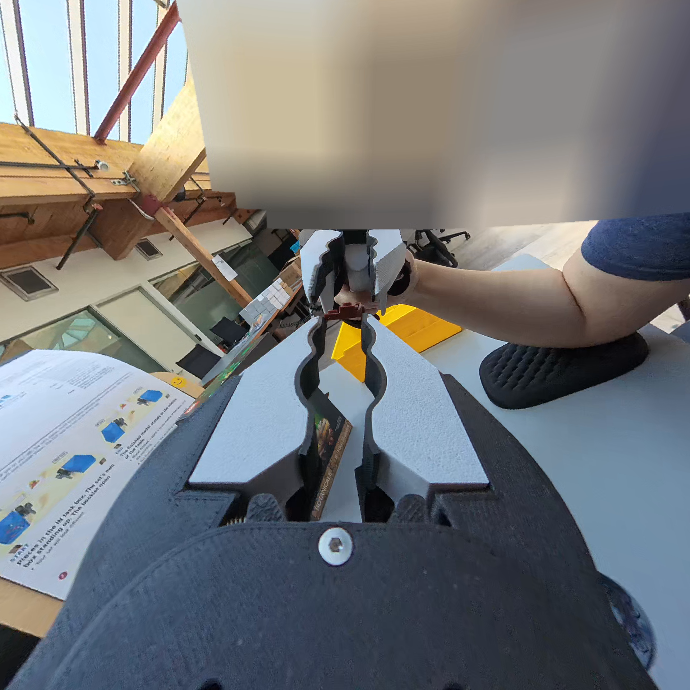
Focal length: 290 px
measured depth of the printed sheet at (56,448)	38 cm
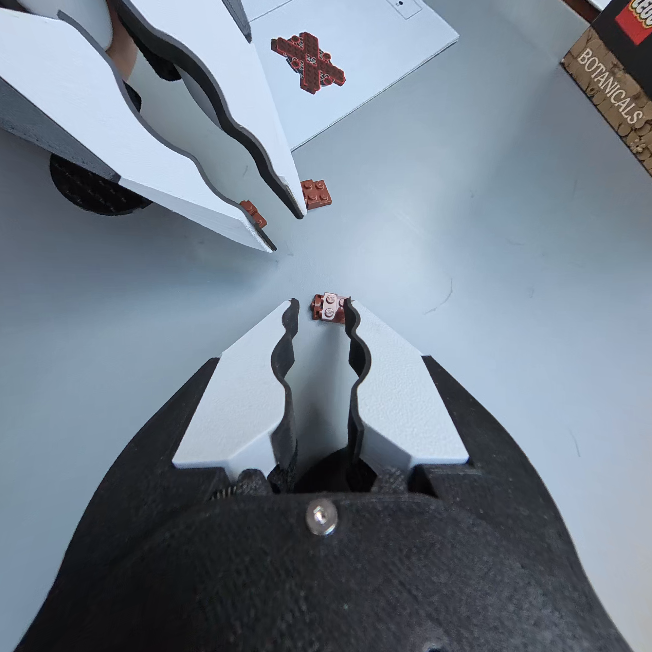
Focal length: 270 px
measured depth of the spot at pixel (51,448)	14 cm
